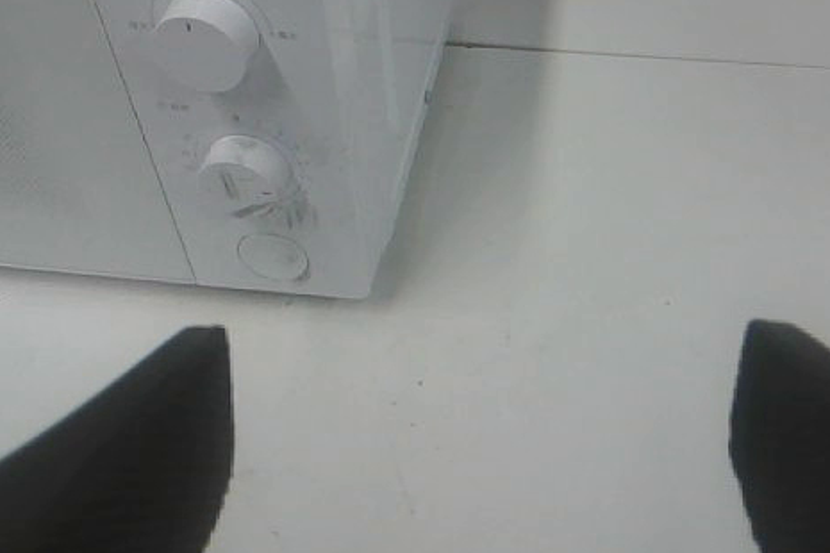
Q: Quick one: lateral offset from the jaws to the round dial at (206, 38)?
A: Left 3.8 in.
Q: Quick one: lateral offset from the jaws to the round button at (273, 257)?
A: Left 3.8 in.
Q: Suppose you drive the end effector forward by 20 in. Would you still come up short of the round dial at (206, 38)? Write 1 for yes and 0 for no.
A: 0
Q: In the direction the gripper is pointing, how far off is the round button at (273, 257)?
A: 11.6 in.
